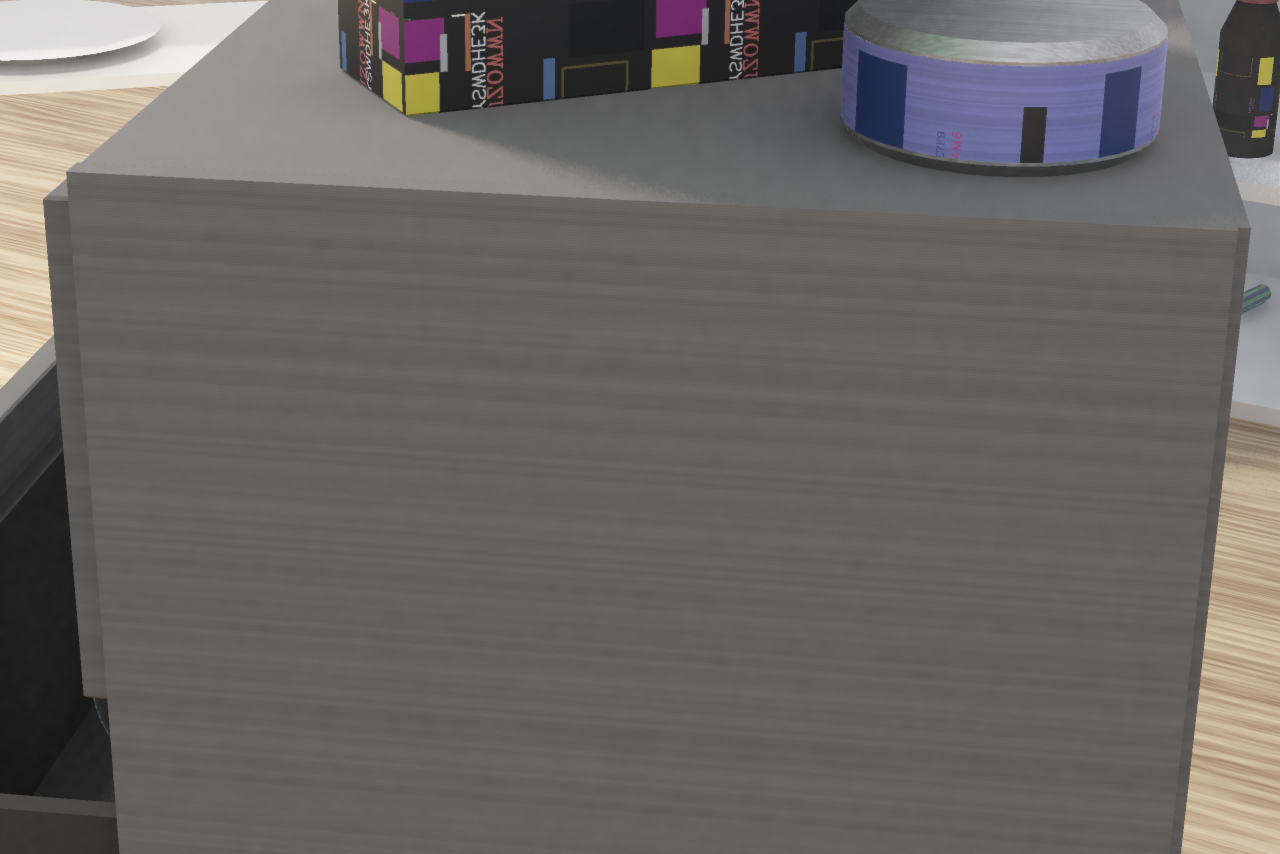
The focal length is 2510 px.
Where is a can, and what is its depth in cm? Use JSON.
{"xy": [1004, 83], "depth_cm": 62.8}
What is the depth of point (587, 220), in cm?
62.1
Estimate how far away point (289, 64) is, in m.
0.737
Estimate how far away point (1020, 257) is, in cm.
61.1
